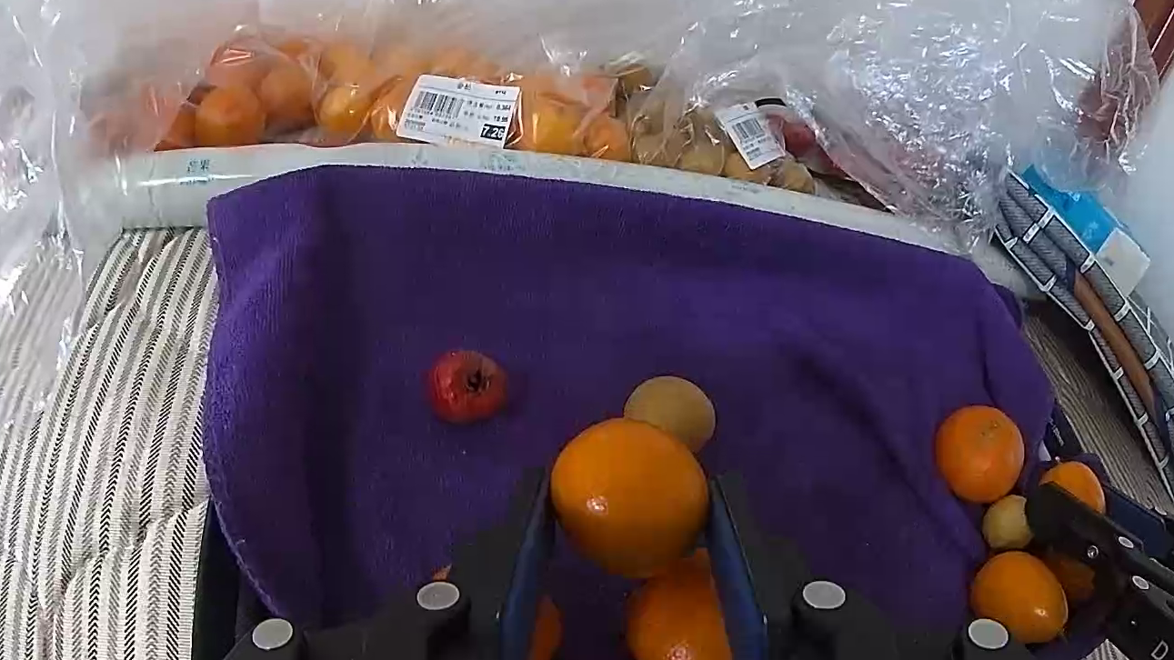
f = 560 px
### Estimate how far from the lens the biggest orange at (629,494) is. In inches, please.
Depth: 4.0 inches.

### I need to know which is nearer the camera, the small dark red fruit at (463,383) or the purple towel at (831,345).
Going with the small dark red fruit.

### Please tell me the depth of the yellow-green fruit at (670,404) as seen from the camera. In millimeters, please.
Close to 165 millimeters.

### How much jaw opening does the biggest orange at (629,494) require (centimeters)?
3.2 centimeters

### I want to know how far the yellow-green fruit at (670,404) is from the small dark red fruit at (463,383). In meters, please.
I'd say 0.060 meters.

